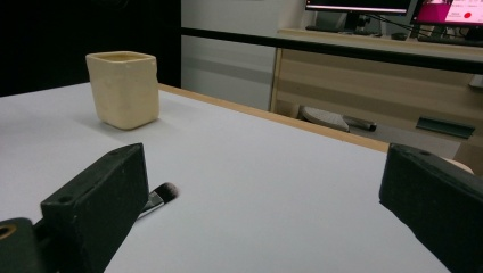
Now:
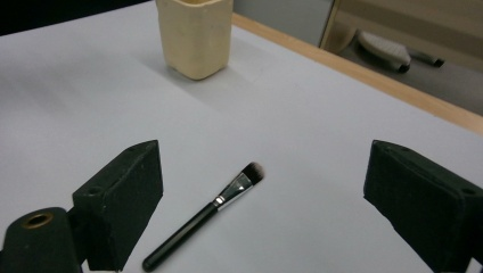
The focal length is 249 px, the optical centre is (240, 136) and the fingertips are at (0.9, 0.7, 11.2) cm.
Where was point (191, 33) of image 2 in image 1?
[117, 85]
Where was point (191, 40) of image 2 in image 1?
[117, 91]
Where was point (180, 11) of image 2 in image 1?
[105, 67]
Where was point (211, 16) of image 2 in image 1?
[134, 71]
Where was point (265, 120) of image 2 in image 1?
[188, 152]
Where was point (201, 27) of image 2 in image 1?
[125, 80]
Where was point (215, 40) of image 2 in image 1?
[141, 92]
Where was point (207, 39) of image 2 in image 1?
[133, 90]
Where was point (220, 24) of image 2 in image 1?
[144, 79]
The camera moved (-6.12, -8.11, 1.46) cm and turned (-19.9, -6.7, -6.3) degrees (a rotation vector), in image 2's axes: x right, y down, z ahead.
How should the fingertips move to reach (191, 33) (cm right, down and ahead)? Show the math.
In image 1: (117, 85)
Lens distortion: small
With the camera's turn undone = (117, 85) rotated by (19.9, 6.7, 6.3) degrees = (148, -25)
Shift in y = -25 − 33 = -58 px
Pixels from centre = -25 − 136 = -161 px
Depth = (focal length × move down − pixels from centre × move ahead) ÷ shift = (249 × (-8.11) − (-161) × 1.46) ÷ (-58) = (-2019.39 − (-235.06)) ÷ (-58) = -1784.33 ÷ (-58) = 30.8 cm
Right of the camera = (x − centre x) × depth ÷ focal length = (191 − 240) × 30.8 ÷ 249 = -6.1 cm
Down from the camera = (y − centre y) × depth ÷ focal length = (33 − 136) × 30.8 ÷ 249 = -12.7 cm
Offset = (right, down, depth) − fingertips = (-6.1, -12.7, 30.8) − (0.9, 0.7, 11.2) = (-7.0, -13.4, 19.6) cm
If I closed now, would that point be between the fingertips? no
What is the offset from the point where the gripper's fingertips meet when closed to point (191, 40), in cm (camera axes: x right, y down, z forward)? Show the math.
In image 1: (117, 91)
Lens distortion: small
With the camera's turn undone = (117, 91) rotated by (19.9, 6.7, 6.3) degrees = (148, -17)
Shift in y = -17 − 40 = -57 px
Pixels from centre = -17 − 136 = -153 px
Depth = (focal length × move down − pixels from centre × move ahead) ÷ shift = (249 × (-8.11) − (-153) × 1.46) ÷ (-57) = (-2019.39 − (-223.38)) ÷ (-57) = -1796.01 ÷ (-57) = 31.5 cm
Right of the camera = (x − centre x) × depth ÷ focal length = (191 − 240) × 31.5 ÷ 249 = -6.2 cm
Down from the camera = (y − centre y) × depth ÷ focal length = (40 − 136) × 31.5 ÷ 249 = -12.1 cm
Offset = (right, down, depth) − fingertips = (-6.2, -12.1, 31.5) − (0.9, 0.7, 11.2) = (-7.1, -12.8, 20.3) cm
If I closed now, would that point be between the fingertips? no
